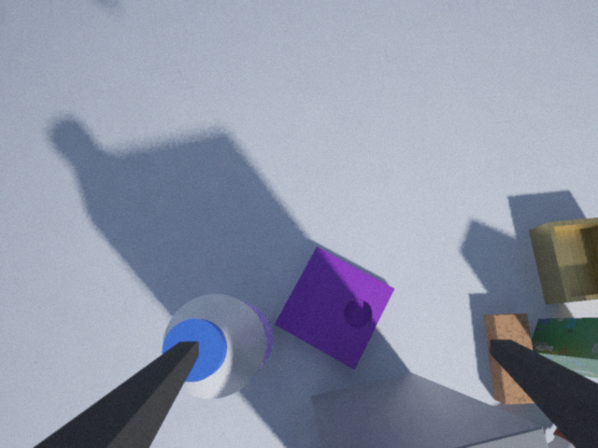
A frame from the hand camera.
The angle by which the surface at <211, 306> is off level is 64 deg.
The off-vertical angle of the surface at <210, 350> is 90 deg.
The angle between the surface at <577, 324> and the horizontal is 90 deg.
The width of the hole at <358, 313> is 2.5 cm.
